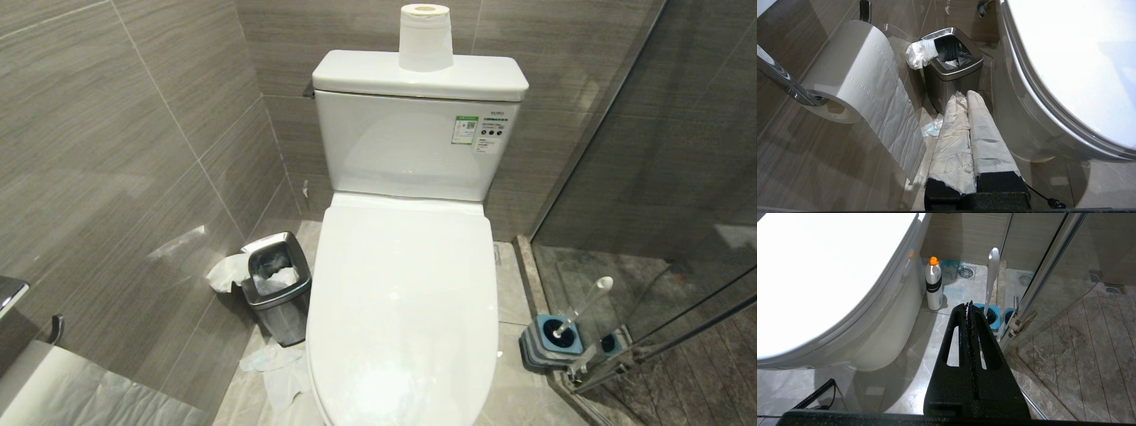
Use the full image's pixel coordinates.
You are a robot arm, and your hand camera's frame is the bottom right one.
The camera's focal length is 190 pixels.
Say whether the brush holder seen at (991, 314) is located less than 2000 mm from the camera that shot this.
yes
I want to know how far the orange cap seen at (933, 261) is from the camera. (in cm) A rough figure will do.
63 cm
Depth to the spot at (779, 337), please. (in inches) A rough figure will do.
12 in
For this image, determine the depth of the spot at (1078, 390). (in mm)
627 mm
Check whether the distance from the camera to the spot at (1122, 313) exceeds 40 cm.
yes
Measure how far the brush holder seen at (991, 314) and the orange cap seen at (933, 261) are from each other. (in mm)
259 mm
